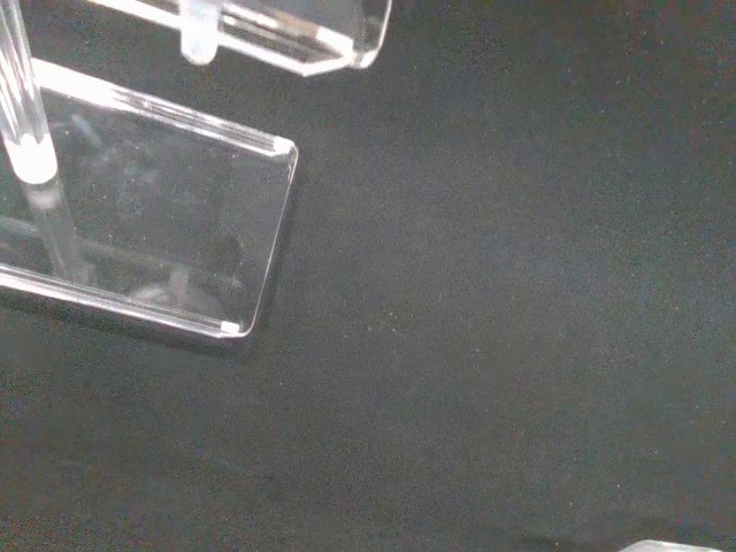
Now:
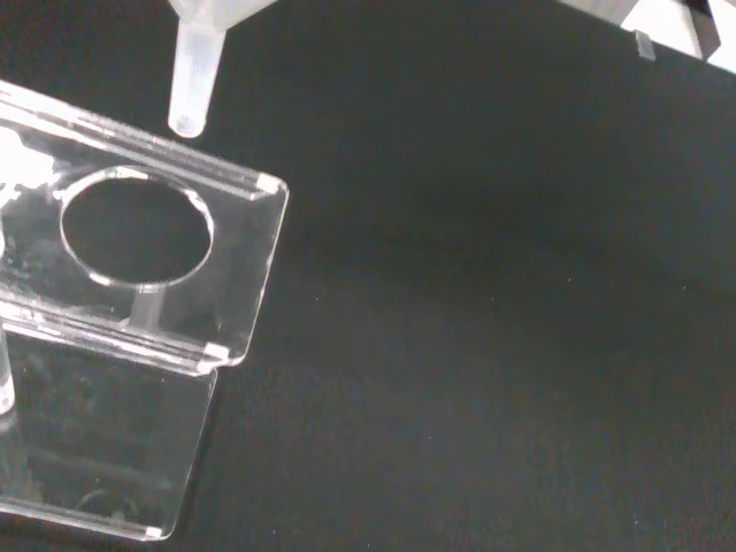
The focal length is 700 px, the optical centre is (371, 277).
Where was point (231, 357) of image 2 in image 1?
[358, 49]
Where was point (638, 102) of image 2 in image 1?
out of view
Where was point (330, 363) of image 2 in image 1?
[432, 149]
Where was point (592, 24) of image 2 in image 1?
out of view
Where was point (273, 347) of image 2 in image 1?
[363, 126]
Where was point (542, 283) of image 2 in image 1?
[691, 63]
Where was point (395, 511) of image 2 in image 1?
[507, 321]
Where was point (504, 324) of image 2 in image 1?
[643, 111]
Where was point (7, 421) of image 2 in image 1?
[50, 194]
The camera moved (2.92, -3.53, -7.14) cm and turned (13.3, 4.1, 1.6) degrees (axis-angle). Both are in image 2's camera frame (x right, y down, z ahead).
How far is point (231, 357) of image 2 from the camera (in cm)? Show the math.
Same point in image 1: (358, 49)
Lens distortion: small
With the camera's turn undone = (358, 49) rotated by (-13.3, -4.1, -1.6) degrees = (305, 220)
Shift in y = 220 - 357 = -137 px
Pixels from centre = 220 - 277 = -57 px
Depth = (focal length * move down - pixels from centre * move ahead) / shift = (700 * (-3.53) - (-57) * (-7.14)) / (-137) = (-2471 - 406.98) / (-137) = -2877.98 / (-137) = 21.0 cm
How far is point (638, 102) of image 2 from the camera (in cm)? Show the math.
Same point in image 1: out of view, so can't triangulate
Estimated depth ~ 69.7 cm
